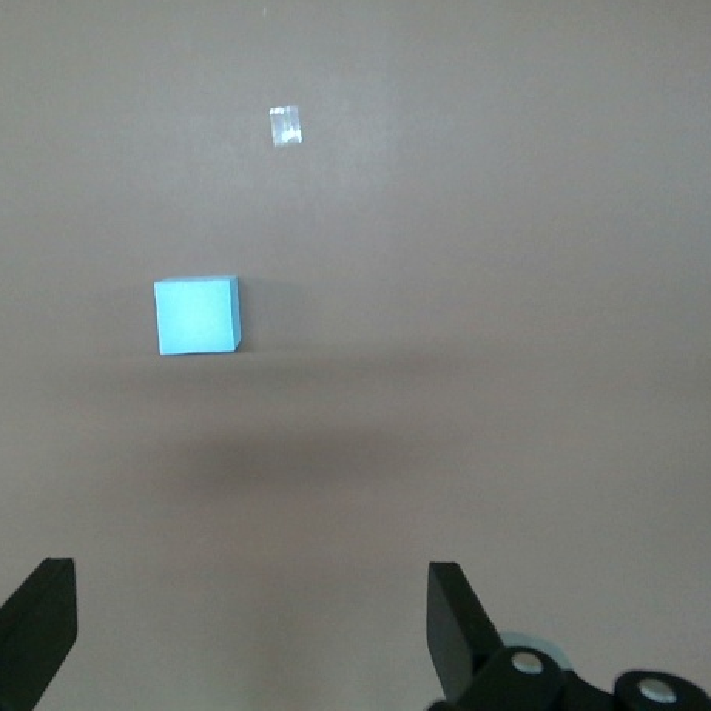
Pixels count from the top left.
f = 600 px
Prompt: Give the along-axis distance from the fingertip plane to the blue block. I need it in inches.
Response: 13.9 inches

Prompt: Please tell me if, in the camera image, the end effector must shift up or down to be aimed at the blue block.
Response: Up

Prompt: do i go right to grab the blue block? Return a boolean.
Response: False

